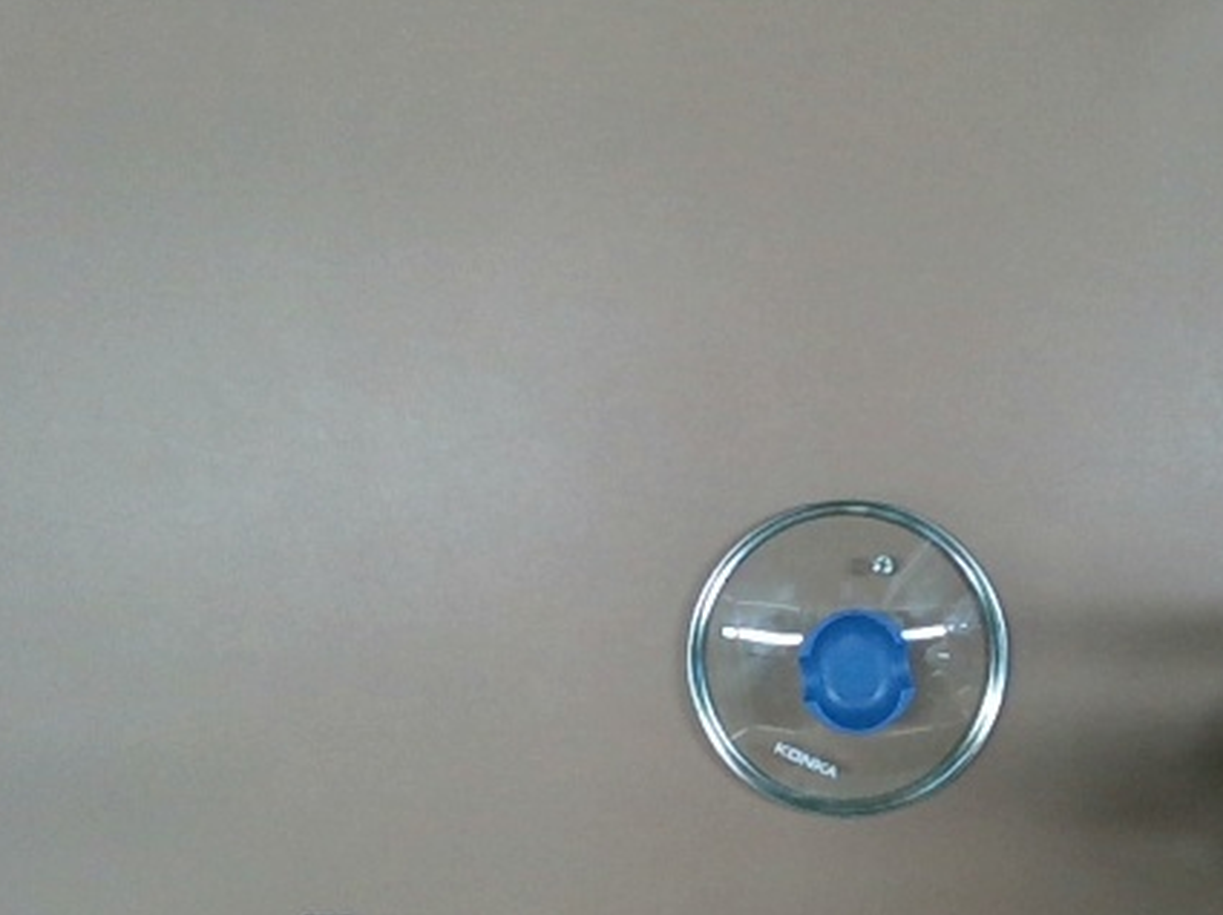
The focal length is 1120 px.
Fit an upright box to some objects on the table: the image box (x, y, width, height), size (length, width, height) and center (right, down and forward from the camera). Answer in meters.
1. glass pot lid: [688, 501, 319, 313], [0.170, 0.167, 0.056], [0.126, 0.106, 0.567] m

